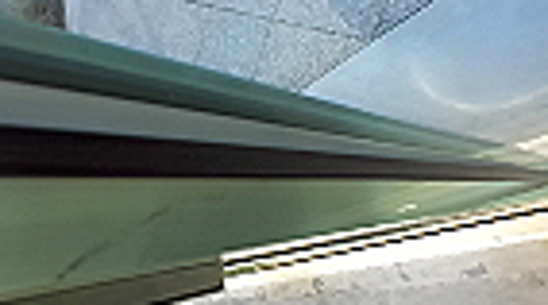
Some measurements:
Could you estimate how far the spot at (x=302, y=13) is from the camera in millimetres? Leave out the unit. -> 1113
Say whether the spot at (x=275, y=303) is located less than 600 mm from the camera that shot this. Reply YES or NO. -> NO.
Camera-to-spot at (x=32, y=283) range in millimetres? Leave out the unit. -> 143
